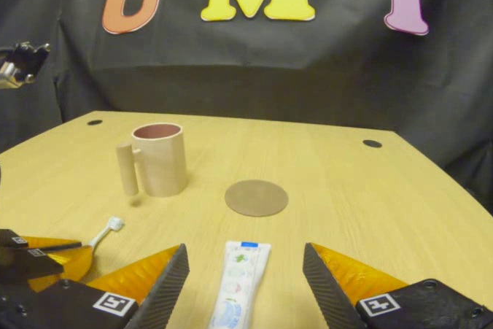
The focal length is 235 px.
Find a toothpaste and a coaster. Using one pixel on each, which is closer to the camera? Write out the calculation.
Toothpaste: at (235, 300), depth ≈ 15.2 cm
Coaster: at (257, 198), depth ≈ 33.1 cm
Comparison: 15.2 < 33.1
Answer: toothpaste
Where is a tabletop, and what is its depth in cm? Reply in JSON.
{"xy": [402, 203], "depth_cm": 31.1}
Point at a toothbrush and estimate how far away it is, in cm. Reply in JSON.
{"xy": [106, 230], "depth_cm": 23.5}
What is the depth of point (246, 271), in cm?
19.0
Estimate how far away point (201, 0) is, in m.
0.618
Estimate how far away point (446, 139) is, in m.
0.601
